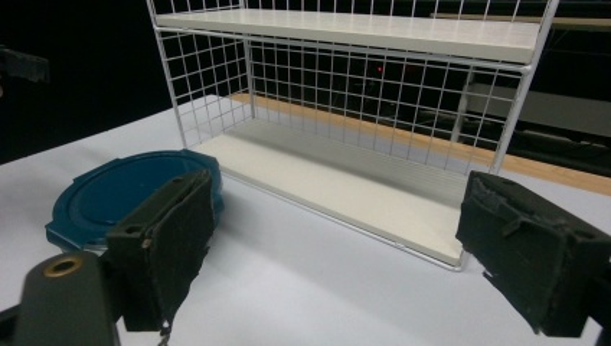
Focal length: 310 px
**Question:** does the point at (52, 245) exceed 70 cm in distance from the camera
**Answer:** no

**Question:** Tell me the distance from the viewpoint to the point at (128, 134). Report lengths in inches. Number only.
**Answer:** 22.0

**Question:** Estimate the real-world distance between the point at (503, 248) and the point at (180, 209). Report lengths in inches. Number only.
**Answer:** 3.1

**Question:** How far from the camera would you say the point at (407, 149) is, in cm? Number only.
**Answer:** 48.2

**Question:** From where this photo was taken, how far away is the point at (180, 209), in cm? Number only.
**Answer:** 7.8

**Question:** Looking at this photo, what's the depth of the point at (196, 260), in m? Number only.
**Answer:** 0.087

